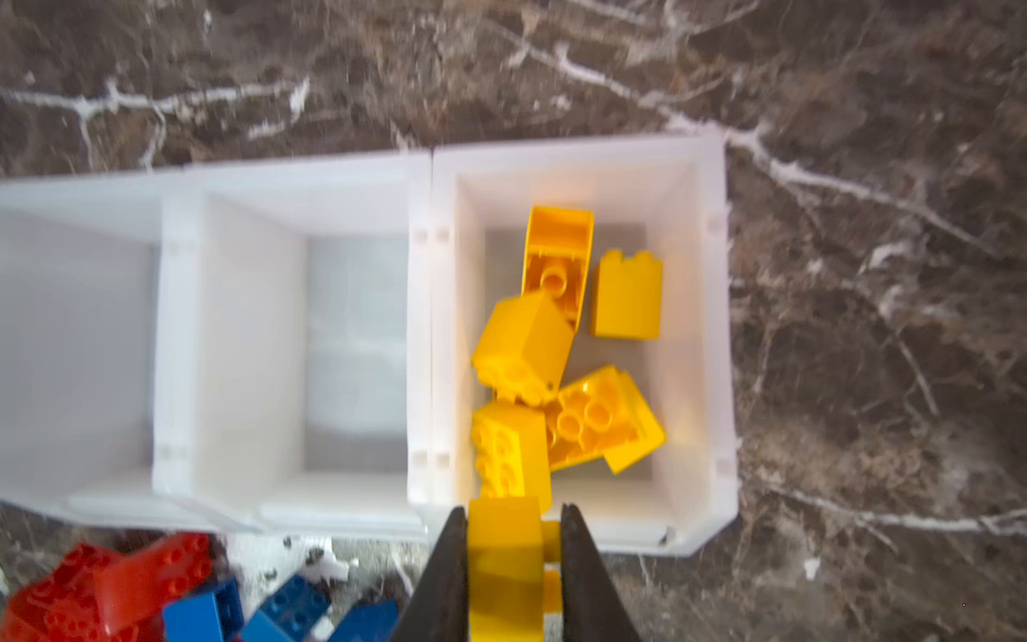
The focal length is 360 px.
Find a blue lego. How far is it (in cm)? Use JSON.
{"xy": [283, 620], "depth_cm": 20.7}
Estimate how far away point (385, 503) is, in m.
0.19
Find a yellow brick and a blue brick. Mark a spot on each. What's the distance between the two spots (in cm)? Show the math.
Yellow brick: at (629, 282), depth ≈ 18.7 cm
Blue brick: at (369, 616), depth ≈ 21.9 cm
Offset in the image plane ≈ 23.8 cm
Depth offset = 21.9 - 18.7 = 3.2 cm
Straight-line distance = √(offset in the image plane² + depth offset²) = √(23.8² + 3.2²) = 24.0 cm
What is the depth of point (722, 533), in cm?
21.1
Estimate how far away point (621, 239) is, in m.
0.22
